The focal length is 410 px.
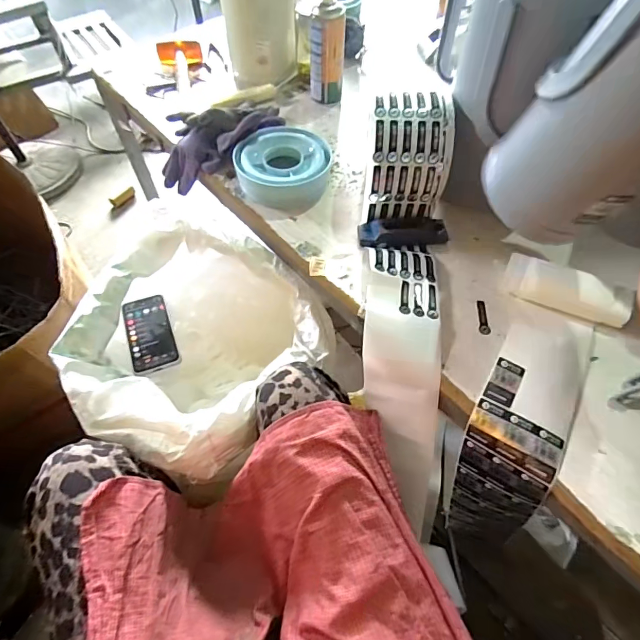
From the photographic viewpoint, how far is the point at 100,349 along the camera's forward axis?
591 mm

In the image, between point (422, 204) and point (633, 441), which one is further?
point (422, 204)

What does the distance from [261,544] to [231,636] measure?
0.338 ft

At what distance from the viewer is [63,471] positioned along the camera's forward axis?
453mm

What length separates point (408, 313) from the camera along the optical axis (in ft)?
1.742

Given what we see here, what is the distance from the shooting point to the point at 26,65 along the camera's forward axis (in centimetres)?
203.9

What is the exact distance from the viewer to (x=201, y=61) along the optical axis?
88.2 cm

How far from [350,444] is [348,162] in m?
0.490

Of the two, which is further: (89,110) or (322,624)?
(89,110)

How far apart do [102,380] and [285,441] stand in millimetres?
278

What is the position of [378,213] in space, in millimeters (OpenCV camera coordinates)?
(88, -161, 611)

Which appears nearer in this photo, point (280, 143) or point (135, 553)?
point (135, 553)

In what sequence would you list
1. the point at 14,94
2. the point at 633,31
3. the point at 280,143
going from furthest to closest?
the point at 14,94 > the point at 280,143 > the point at 633,31

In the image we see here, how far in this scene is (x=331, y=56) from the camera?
749mm

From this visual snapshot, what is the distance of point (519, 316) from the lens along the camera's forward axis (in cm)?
53.5

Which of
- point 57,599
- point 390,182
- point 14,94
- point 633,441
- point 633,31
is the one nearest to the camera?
point 633,31

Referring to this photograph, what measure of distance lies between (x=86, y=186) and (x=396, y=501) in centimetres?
157.8

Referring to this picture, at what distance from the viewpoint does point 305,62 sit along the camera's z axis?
80.7cm

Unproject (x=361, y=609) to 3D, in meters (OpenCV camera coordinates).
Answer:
(0.043, 0.297, 0.417)

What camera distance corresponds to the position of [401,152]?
1.804 ft

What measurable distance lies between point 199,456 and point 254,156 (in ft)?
1.520

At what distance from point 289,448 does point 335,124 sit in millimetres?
617

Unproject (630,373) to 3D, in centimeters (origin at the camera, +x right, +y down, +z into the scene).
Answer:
(37.2, 6.4, 48.7)
